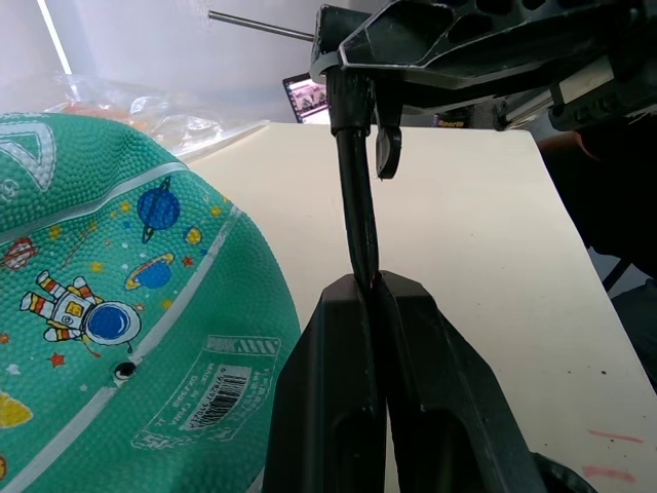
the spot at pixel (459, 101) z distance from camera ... 0.104m.
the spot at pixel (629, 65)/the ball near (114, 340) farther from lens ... The ball near (114, 340).
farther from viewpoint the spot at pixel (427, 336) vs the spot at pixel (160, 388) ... The spot at pixel (160, 388).
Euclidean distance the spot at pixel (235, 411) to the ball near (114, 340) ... 0.047m.
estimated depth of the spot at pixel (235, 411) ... 0.133m.
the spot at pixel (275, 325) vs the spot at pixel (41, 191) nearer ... The spot at pixel (41, 191).
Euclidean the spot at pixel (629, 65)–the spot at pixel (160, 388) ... 0.157m.
